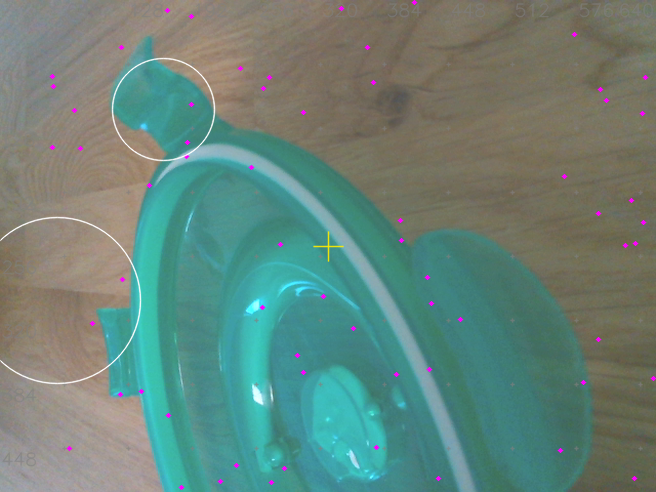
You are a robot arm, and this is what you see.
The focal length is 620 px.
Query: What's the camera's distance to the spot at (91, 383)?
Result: 0.313 meters
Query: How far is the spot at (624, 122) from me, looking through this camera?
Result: 0.121 meters
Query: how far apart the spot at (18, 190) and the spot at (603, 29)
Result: 0.380 meters
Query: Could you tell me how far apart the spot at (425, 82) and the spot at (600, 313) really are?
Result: 0.069 meters
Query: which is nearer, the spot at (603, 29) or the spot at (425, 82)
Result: the spot at (603, 29)
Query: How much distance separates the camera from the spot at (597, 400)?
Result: 0.125 meters
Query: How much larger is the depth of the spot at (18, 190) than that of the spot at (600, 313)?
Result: 0.280 meters
